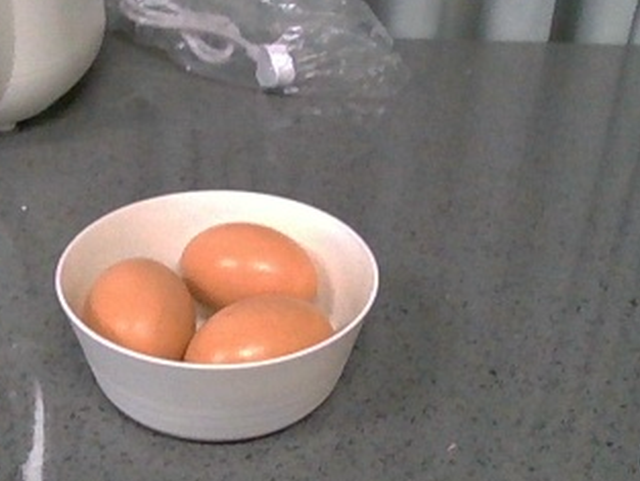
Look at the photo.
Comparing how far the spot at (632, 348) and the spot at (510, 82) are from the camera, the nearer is the spot at (632, 348).
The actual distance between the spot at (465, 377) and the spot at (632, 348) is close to 3.1 inches.
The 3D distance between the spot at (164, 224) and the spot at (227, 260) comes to 1.4 inches.
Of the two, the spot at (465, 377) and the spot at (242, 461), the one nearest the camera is the spot at (242, 461).
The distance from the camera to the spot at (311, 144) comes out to 20.6 inches.
